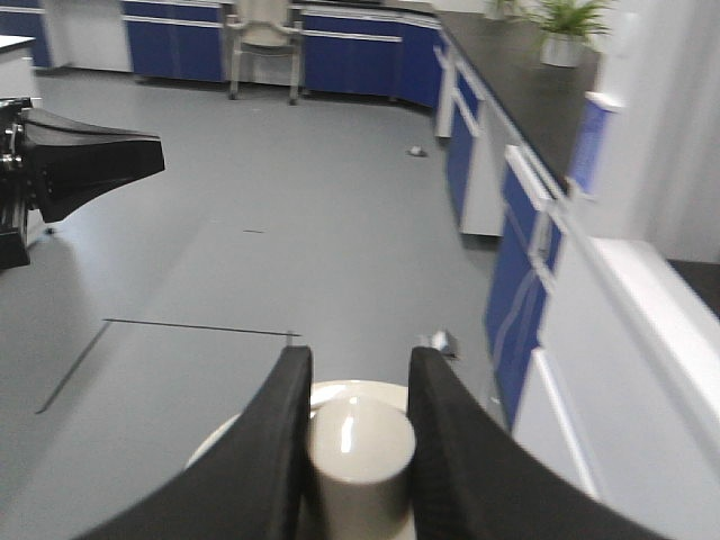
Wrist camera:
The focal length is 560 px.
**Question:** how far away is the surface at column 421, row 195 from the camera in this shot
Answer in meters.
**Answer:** 3.00

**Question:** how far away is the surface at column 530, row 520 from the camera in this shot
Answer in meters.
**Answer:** 0.06

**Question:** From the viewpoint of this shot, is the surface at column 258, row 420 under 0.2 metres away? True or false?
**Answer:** true

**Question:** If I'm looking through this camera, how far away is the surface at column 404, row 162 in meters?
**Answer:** 3.45

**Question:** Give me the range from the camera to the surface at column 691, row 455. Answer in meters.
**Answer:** 0.47

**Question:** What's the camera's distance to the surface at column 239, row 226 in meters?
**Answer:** 2.53

